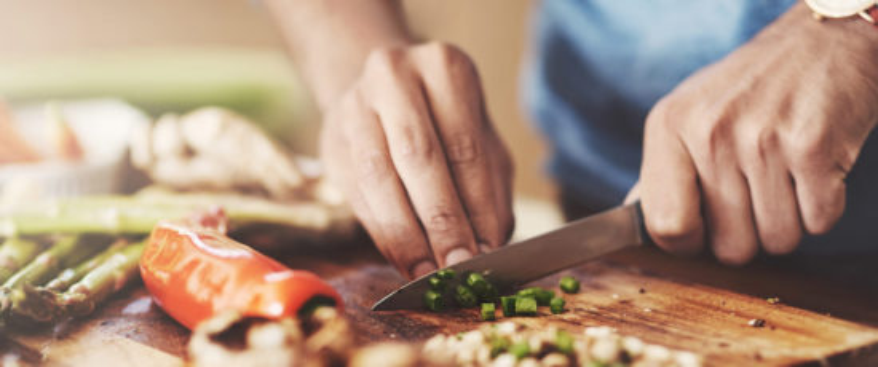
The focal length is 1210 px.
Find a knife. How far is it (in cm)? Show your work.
Pixel: (538, 256)
Edge pixels: (372, 307), (640, 220)
Size in the image = sqrt((640 - 372)^2 + (307 - 220)^2) = 282 px
Actual size: about 12.5 cm
Distance = focal length * actual size / size in the image = 1210 * 12.5 / 282 = 53.6 cm
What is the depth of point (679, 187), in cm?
52.0
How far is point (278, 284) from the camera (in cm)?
45.7
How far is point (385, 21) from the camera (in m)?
0.626
